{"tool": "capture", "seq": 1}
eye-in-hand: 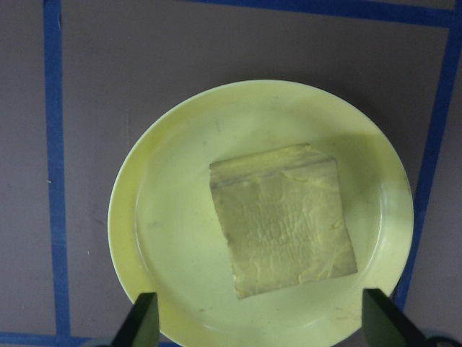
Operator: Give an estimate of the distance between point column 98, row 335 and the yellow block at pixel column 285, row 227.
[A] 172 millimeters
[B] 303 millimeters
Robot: [A]
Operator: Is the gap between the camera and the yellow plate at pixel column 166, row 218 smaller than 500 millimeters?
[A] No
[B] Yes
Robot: [B]
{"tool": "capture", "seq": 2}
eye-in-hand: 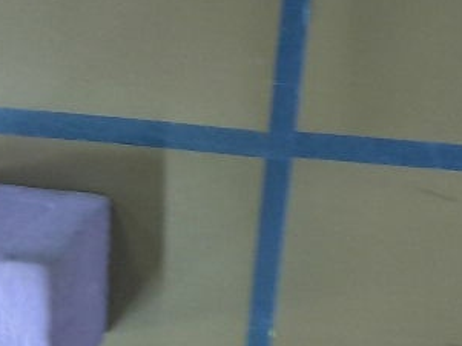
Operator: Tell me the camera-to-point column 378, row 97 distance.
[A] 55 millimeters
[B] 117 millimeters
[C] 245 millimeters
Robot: [C]
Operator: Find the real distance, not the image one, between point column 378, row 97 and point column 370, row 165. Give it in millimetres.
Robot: 25 millimeters
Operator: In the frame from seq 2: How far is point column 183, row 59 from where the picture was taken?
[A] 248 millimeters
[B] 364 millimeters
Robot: [A]
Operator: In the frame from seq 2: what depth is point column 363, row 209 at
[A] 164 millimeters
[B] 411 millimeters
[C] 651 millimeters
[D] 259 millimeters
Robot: [D]
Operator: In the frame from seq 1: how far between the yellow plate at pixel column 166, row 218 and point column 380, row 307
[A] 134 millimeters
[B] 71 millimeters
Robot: [A]
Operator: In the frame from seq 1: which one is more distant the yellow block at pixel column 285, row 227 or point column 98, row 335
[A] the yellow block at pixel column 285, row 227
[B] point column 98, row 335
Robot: [B]
